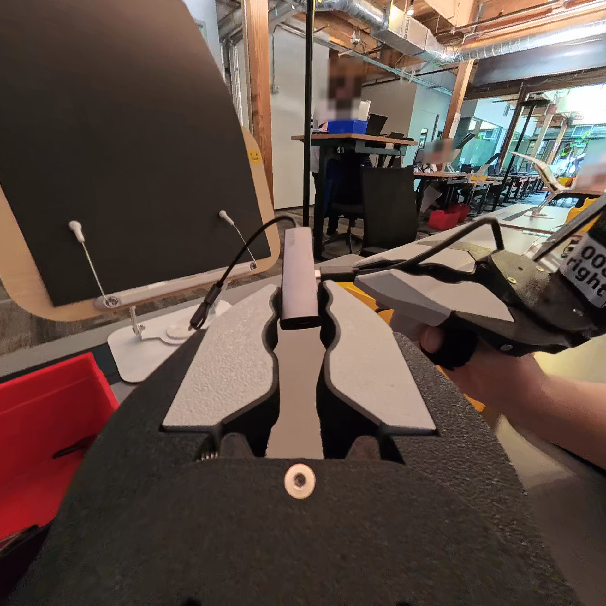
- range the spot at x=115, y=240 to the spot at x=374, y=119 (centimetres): 296.7
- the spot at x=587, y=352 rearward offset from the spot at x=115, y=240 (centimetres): 16.5
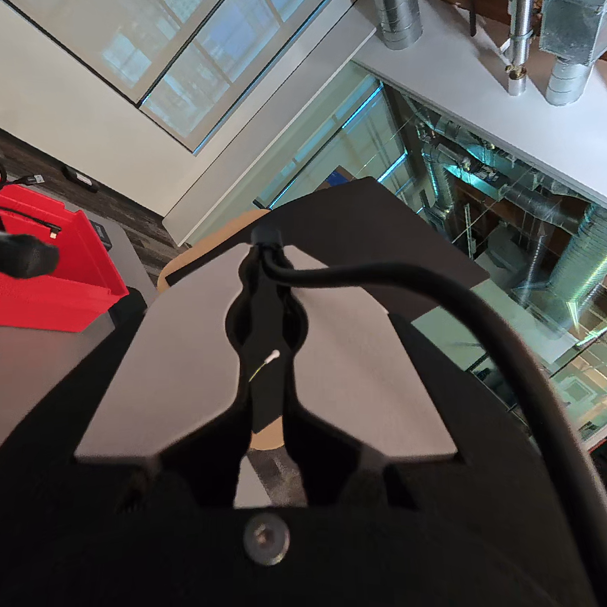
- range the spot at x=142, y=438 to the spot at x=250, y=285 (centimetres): 6.2
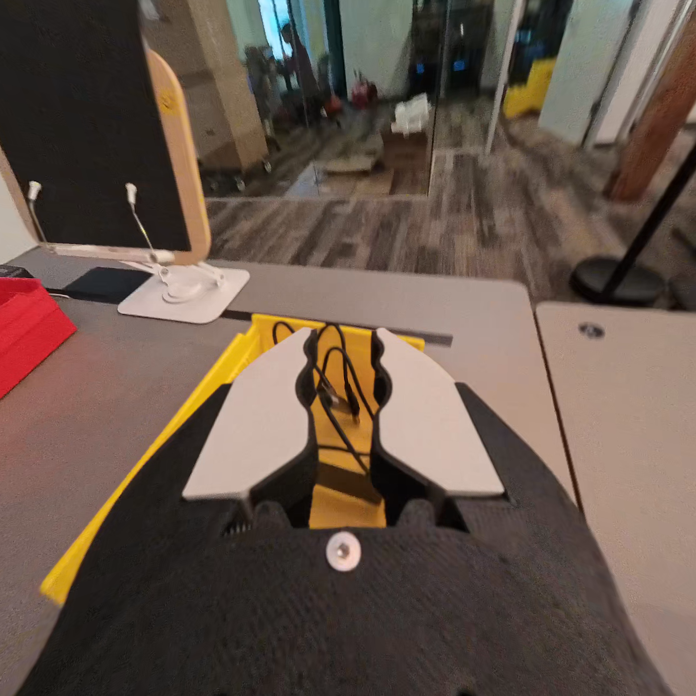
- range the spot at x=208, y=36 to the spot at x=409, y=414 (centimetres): 357.7
